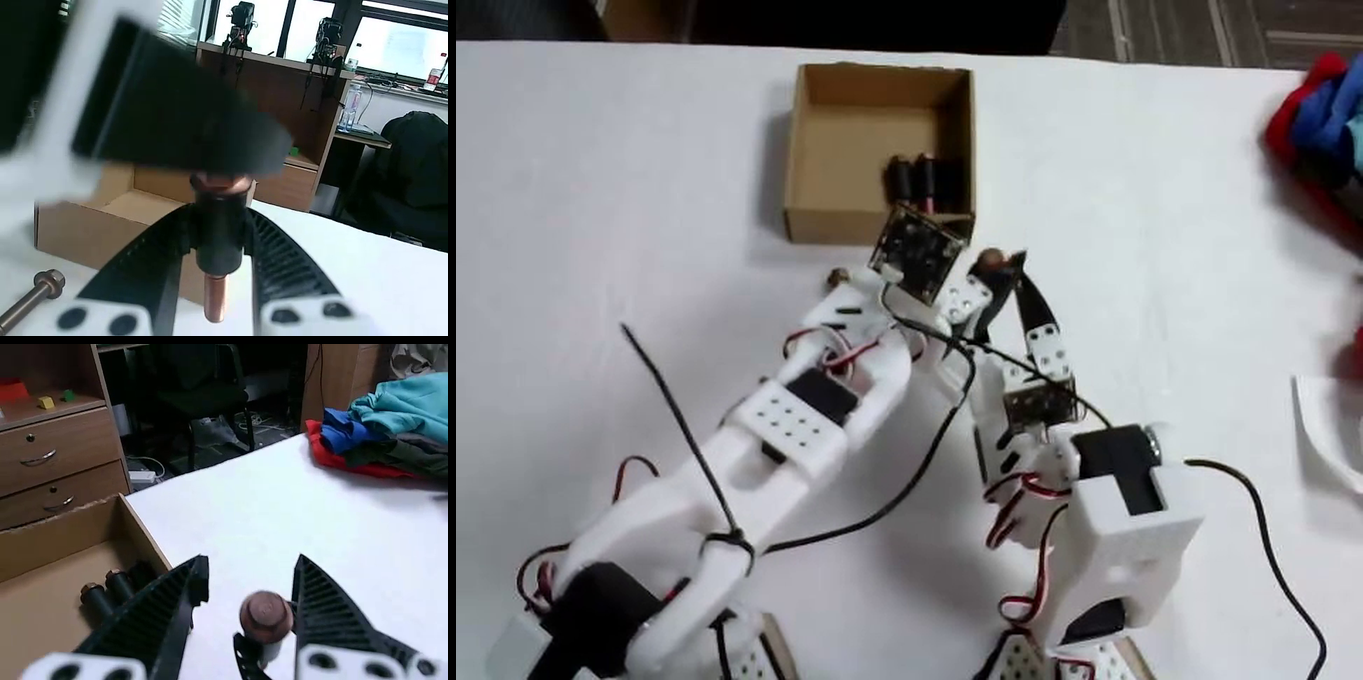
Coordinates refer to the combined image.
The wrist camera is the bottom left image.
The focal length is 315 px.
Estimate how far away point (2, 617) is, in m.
0.286
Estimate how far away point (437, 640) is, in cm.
25.3
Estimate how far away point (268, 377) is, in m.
2.464
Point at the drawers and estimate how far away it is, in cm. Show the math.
Position in the image: (49, 449)
Endpoints: (45, 421), (62, 477)
Size in the image = sqrt((62 - 45)^2 + (477 - 421)^2) = 59 px
Real size: about 19.2 cm
Distance from the camera = focal length * real size / size in the image = 315 * 19.2 / 59 = 102.5 cm
